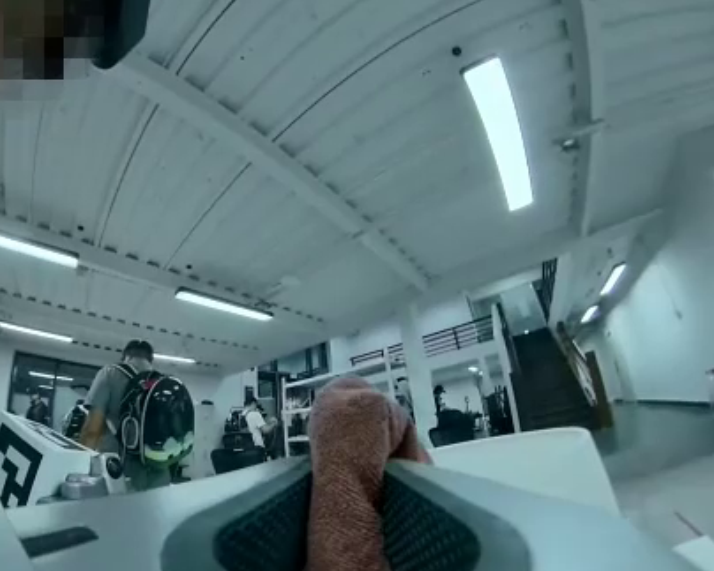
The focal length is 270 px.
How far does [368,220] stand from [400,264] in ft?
2.128

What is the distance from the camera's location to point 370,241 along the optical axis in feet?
8.201

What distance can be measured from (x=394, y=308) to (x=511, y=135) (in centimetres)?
271.3

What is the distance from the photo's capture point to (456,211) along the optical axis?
2524 mm

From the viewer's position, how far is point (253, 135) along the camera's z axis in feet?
5.148

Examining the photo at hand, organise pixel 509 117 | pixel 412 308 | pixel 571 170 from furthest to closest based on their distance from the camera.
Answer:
pixel 412 308 → pixel 571 170 → pixel 509 117

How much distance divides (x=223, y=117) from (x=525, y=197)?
2056mm

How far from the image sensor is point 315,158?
1.884m

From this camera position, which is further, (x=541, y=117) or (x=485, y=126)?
(x=541, y=117)

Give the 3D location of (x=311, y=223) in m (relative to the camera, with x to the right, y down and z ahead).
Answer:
(-0.415, -0.582, 2.483)

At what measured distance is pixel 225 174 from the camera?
6.135ft

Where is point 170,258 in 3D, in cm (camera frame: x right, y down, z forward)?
(-198.2, -34.1, 253.6)

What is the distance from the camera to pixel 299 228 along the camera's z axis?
2520 millimetres

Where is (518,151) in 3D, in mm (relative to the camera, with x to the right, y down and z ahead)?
(969, -841, 1444)

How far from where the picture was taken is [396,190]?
7.351ft

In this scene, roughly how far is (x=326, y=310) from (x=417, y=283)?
1553 mm

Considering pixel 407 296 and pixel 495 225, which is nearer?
pixel 495 225

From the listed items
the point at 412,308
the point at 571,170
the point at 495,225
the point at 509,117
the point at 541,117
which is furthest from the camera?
the point at 412,308

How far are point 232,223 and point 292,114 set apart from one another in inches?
45.63

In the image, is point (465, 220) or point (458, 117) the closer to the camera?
point (458, 117)

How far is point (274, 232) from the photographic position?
8.249 feet

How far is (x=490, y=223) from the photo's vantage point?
271.1cm

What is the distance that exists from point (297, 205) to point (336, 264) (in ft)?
3.171
